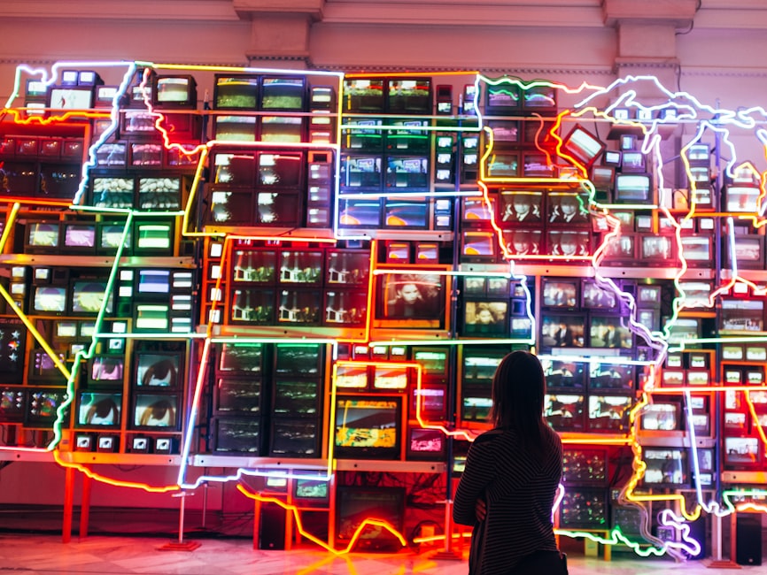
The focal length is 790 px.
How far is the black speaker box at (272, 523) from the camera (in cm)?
565.2
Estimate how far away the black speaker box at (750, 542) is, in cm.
550.8
